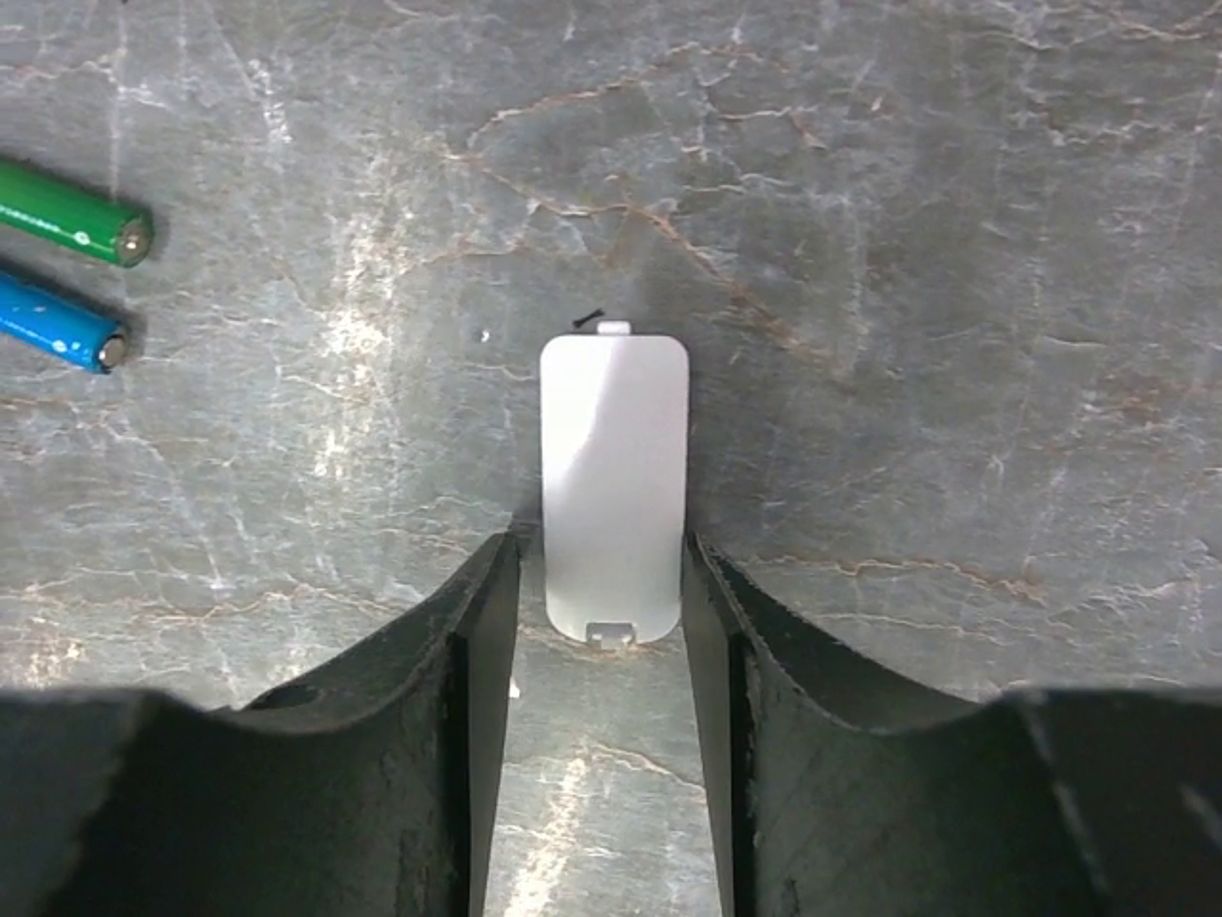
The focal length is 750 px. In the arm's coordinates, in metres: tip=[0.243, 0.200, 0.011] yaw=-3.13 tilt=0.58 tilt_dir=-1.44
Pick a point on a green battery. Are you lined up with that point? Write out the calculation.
Green battery: at (41, 205)
Where the gripper would land: (596, 551)
Offset right in the picture ~ -0.095 m
Offset up in the picture ~ 0.065 m
Picture right, in the arm's axes = (cos(yaw), sin(yaw)) = (cos(-3.13), sin(-3.13)) = (-1.000, -0.012)
Picture up, in the arm's axes = (-sin(yaw), cos(yaw)) = (0.012, -1.000)
Move = offset right * picture right + offset up * picture up = -0.095 * (-1.000, -0.012) + 0.065 * (0.012, -1.000) = (0.096, -0.064) m
Target = tip + move = (0.243, 0.200) + (0.096, -0.064) = (0.339, 0.136) m
Distance to move = sqrt(0.096**2 + (-0.064)**2) = 0.115 m
Lined up (within 0.02 m)? 0.115 >= 0.02, so no
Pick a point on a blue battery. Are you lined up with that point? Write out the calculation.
Blue battery: at (58, 325)
Where the gripper would land: (596, 551)
Offset right in the picture ~ -0.097 m
Offset up in the picture ~ 0.045 m
Picture right, in the arm's axes = (cos(yaw), sin(yaw)) = (cos(-3.13), sin(-3.13)) = (-1.000, -0.012)
Picture up, in the arm's axes = (-sin(yaw), cos(yaw)) = (0.012, -1.000)
Move = offset right * picture right + offset up * picture up = -0.097 * (-1.000, -0.012) + 0.045 * (0.012, -1.000) = (0.098, -0.044) m
Target = tip + move = (0.243, 0.200) + (0.098, -0.044) = (0.341, 0.156) m
Distance to move = sqrt(0.098**2 + (-0.044)**2) = 0.107 m
Lined up (within 0.02 m)? 0.107 >= 0.02, so no
